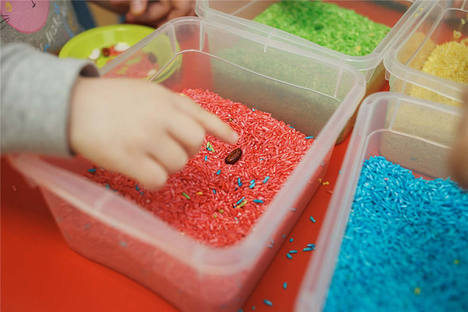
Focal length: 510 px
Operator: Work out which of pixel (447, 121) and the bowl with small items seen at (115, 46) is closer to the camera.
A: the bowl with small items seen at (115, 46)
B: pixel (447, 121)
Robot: B
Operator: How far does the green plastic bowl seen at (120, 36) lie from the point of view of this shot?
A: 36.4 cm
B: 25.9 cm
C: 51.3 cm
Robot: C
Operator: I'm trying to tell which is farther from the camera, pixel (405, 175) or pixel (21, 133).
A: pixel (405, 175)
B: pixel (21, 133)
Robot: A
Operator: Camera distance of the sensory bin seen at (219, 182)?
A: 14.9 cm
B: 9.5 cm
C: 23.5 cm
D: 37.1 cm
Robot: D
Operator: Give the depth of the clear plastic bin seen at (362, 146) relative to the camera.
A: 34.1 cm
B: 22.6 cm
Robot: A
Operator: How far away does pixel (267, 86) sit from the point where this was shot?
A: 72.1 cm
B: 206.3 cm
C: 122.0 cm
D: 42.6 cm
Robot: D
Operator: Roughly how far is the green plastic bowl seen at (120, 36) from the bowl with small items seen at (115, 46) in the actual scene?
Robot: 1.8 cm
